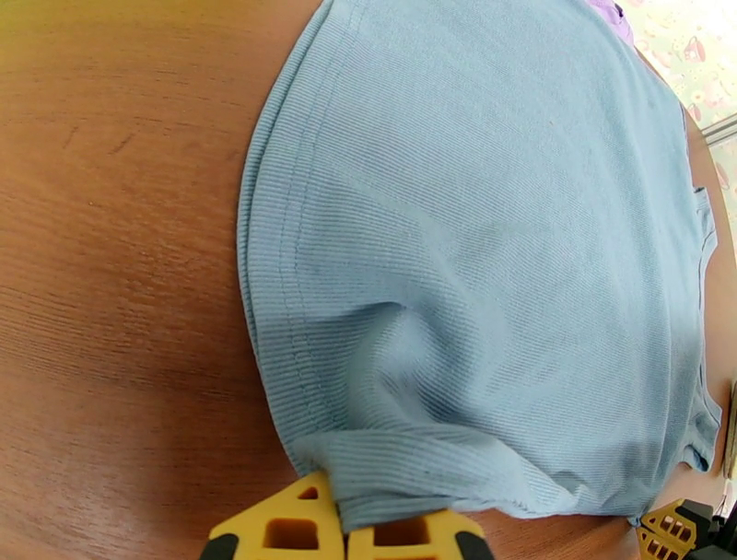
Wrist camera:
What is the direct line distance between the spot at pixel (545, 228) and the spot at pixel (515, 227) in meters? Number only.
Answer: 0.021
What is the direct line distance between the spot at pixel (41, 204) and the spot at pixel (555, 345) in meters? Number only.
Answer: 0.210
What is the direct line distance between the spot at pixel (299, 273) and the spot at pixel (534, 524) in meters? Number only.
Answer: 0.159
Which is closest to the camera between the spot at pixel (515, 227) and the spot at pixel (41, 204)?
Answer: spot at pixel (41, 204)
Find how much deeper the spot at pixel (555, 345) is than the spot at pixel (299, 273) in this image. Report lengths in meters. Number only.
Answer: 0.033
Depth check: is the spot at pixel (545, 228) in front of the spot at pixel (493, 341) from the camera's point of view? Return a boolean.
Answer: false
